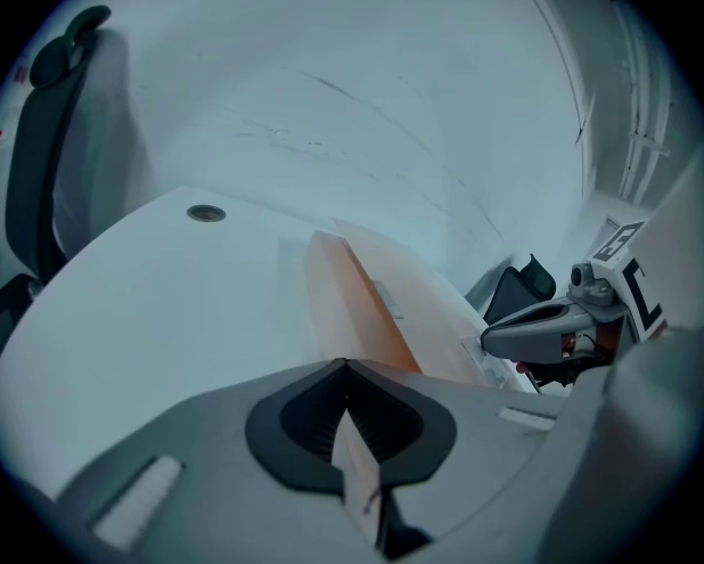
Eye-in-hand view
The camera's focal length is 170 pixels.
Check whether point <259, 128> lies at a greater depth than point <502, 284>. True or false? False.
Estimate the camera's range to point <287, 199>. Approximately 36.9 centimetres.
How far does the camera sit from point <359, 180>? Approximately 38.8 centimetres.
